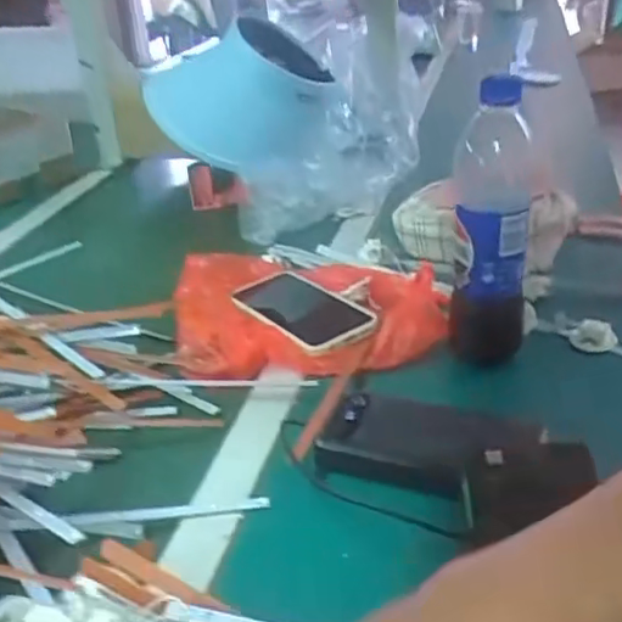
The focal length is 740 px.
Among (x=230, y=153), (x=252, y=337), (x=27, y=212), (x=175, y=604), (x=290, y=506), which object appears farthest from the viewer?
(x=27, y=212)

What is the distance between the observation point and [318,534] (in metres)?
0.47

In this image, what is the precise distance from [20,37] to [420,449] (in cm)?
83.2

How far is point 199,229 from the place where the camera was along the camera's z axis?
1.16 meters

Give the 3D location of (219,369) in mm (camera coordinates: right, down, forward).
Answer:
(-79, 51, 646)

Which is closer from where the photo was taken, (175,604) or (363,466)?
(175,604)

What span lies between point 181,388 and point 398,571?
0.850ft

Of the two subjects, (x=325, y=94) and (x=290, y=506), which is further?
(x=325, y=94)

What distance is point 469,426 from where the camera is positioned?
53.0cm

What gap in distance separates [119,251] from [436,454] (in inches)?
32.57

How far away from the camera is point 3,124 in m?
1.07

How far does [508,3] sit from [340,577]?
2.16 metres

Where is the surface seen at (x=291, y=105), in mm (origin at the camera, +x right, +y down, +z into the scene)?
(-23, -243, 890)

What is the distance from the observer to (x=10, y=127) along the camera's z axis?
1076 millimetres

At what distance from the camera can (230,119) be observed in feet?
2.88

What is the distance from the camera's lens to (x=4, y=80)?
1081 millimetres

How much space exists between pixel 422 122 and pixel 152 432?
1420mm

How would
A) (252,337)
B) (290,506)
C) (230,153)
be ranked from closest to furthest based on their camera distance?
1. (290,506)
2. (252,337)
3. (230,153)

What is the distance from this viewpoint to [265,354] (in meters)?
0.65

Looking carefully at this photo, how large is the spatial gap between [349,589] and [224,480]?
0.21 meters

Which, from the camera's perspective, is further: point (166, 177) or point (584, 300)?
point (166, 177)

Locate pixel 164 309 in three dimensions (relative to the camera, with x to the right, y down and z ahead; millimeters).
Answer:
(-137, -1, 698)

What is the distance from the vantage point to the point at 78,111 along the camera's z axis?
1.10 metres
